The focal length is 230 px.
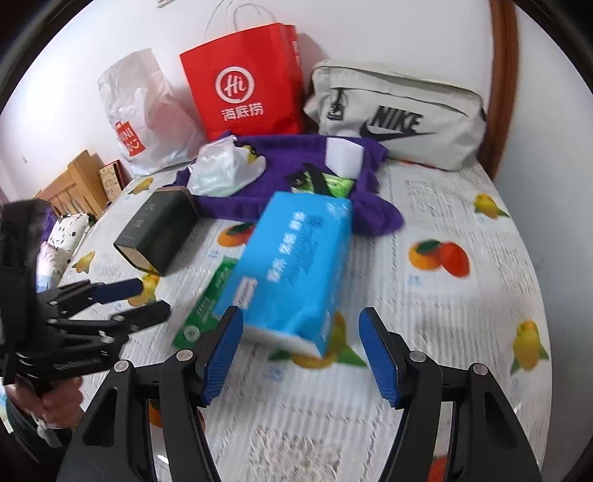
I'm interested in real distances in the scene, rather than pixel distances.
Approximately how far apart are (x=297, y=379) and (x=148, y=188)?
517 mm

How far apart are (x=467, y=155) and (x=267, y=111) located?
40.9 cm

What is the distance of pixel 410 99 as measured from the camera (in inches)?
11.70

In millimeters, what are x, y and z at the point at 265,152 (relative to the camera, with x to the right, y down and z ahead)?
(-73, -203, 432)

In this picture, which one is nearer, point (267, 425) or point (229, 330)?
point (229, 330)

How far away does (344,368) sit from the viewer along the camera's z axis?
179 millimetres

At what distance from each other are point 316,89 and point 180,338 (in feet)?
1.503

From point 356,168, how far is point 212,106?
355 mm

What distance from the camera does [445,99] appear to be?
0.277 metres

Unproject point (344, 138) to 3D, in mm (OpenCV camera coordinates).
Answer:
(78, -208, 374)

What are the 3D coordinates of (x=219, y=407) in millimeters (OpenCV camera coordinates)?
(-75, 142, 164)

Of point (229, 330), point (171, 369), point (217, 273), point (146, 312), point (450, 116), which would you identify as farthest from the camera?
point (450, 116)

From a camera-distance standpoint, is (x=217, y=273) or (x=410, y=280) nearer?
(x=410, y=280)

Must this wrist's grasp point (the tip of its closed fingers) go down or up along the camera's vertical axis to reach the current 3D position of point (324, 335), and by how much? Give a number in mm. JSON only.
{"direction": "down", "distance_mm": 28}

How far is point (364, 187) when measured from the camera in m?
0.281

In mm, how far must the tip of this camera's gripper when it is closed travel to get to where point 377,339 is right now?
50

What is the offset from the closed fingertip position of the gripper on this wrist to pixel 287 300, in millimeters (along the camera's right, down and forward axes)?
(-11, -1, 36)

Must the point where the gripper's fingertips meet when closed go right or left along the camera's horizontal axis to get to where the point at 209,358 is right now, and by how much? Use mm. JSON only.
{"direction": "left", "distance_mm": 35}

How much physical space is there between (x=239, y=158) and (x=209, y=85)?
0.219 meters

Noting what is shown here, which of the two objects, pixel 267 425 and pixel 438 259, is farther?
pixel 438 259

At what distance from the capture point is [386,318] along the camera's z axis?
0.202 metres

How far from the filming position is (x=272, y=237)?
0.676 ft

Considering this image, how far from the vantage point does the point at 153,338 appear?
21.2 cm

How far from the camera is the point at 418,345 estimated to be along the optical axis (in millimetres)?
179

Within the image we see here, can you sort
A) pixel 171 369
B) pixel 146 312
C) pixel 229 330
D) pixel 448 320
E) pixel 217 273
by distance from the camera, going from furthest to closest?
pixel 217 273, pixel 448 320, pixel 146 312, pixel 229 330, pixel 171 369

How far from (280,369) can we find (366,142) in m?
0.368

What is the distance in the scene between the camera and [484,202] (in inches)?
11.29
